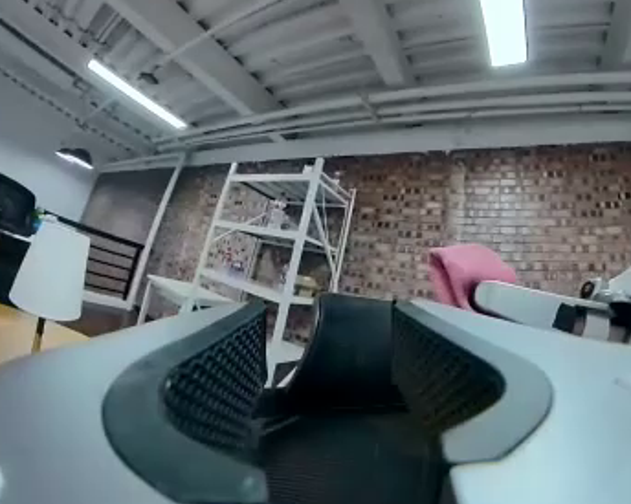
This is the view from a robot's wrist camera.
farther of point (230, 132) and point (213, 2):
point (230, 132)
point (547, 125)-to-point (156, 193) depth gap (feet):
8.6
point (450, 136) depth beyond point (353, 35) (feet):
1.1
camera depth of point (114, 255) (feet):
12.5
